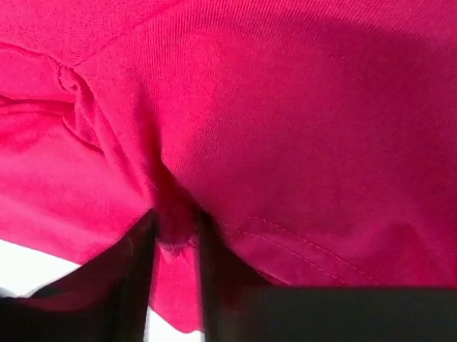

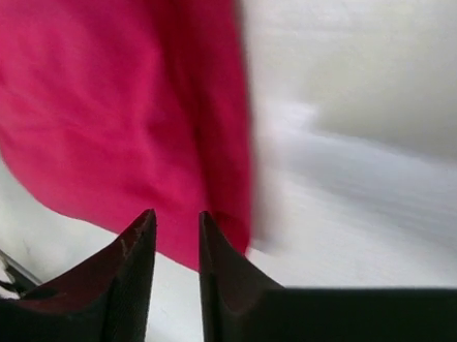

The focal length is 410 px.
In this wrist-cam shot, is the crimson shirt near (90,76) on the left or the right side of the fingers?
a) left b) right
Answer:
a)
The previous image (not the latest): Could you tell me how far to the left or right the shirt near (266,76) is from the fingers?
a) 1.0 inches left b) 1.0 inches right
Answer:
b)
